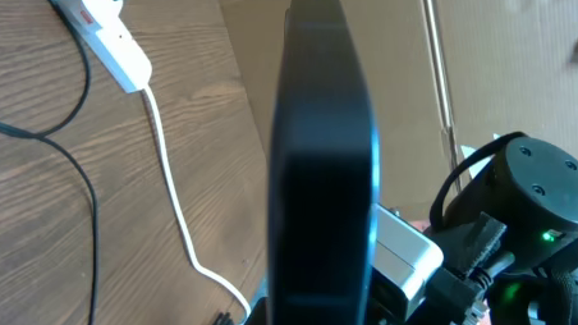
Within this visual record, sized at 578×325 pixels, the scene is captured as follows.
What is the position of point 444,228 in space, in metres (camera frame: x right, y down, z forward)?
(0.093, 0.040, 0.250)

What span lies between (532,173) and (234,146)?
732 millimetres

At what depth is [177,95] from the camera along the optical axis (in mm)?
727

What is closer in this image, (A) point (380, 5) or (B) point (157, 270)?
(B) point (157, 270)

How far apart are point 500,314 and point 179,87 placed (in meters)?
0.622

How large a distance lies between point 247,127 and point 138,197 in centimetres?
43.1

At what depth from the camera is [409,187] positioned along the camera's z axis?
3.298 ft

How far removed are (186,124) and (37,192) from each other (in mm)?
325

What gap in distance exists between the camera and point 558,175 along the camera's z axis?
0.221 metres

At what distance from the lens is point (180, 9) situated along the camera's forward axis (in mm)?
787

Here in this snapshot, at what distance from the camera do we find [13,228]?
1.339 ft

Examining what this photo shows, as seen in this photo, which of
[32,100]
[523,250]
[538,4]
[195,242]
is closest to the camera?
[523,250]

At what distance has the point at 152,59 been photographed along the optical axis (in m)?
0.676

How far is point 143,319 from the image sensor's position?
1.821 ft

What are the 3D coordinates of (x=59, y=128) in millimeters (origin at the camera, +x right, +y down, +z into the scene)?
(-269, -40, 482)

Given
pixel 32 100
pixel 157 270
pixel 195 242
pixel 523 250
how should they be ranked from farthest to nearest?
pixel 195 242 → pixel 157 270 → pixel 32 100 → pixel 523 250

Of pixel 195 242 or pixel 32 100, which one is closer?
pixel 32 100

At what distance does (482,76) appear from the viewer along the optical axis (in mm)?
883

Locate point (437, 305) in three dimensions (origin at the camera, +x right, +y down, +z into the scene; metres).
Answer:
(0.059, 0.057, 0.165)

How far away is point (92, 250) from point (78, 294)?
0.177 feet

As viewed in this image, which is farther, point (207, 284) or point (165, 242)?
point (207, 284)

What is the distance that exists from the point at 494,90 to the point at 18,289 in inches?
35.41

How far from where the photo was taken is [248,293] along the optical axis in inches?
33.27
